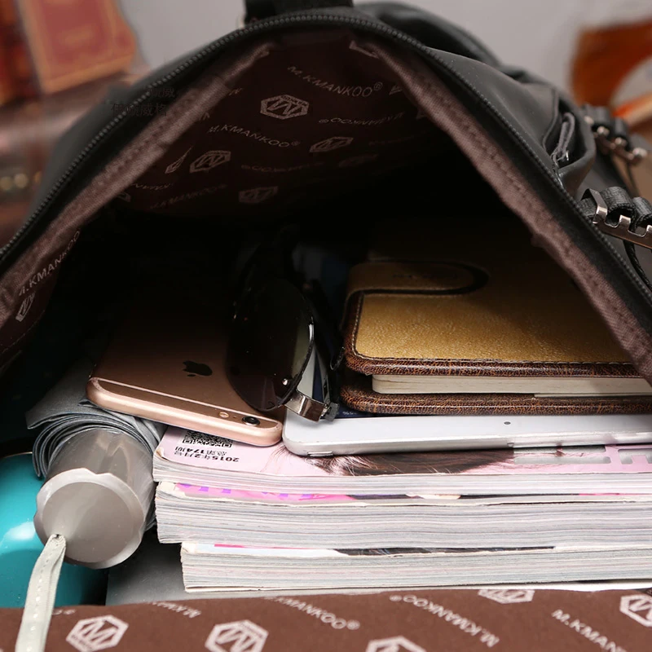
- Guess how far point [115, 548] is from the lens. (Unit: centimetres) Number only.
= 35.3
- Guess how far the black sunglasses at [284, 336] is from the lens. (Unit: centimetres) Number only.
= 38.0
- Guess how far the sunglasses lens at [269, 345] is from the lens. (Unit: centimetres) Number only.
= 38.0
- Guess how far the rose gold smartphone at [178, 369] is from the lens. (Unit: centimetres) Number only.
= 38.8
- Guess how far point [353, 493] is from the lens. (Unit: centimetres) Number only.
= 35.3
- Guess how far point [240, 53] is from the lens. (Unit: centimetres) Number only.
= 31.4
